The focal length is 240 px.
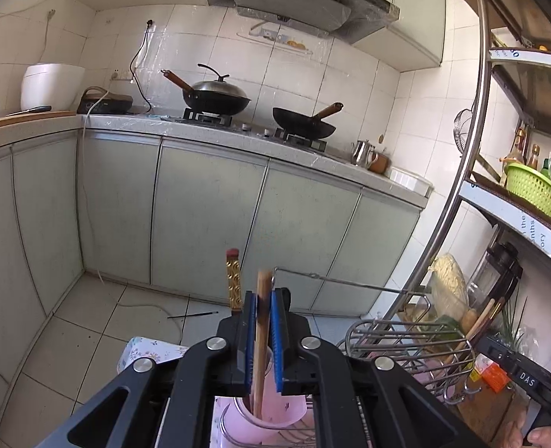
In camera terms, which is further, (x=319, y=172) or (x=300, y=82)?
(x=300, y=82)

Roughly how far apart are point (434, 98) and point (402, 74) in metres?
0.404

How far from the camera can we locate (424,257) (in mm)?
515

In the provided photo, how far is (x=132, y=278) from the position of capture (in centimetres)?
93.4

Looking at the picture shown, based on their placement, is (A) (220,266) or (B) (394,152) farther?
(B) (394,152)

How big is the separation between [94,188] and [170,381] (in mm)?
977

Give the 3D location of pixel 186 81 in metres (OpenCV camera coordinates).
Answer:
(-0.483, -0.805, 1.101)

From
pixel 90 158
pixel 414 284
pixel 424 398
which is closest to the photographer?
pixel 424 398

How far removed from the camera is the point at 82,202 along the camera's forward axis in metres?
0.747

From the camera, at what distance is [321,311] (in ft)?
3.840

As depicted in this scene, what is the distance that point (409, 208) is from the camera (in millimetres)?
979

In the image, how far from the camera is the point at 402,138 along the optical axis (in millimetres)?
1203

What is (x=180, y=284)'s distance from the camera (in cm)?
98.1

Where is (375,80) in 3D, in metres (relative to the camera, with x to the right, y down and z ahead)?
(0.641, -0.912, 1.229)

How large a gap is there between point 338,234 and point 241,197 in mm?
429

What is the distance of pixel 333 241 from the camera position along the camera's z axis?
99.1 cm

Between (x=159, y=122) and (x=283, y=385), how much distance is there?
2.768ft

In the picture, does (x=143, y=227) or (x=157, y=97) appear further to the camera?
(x=157, y=97)

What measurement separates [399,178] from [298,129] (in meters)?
0.541

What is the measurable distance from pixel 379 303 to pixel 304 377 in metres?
1.322

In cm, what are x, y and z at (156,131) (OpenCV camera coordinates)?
(-40.3, -32.5, 70.3)

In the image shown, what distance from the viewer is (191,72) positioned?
3.548ft

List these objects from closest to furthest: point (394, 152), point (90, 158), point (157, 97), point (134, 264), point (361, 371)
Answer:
1. point (361, 371)
2. point (90, 158)
3. point (134, 264)
4. point (157, 97)
5. point (394, 152)
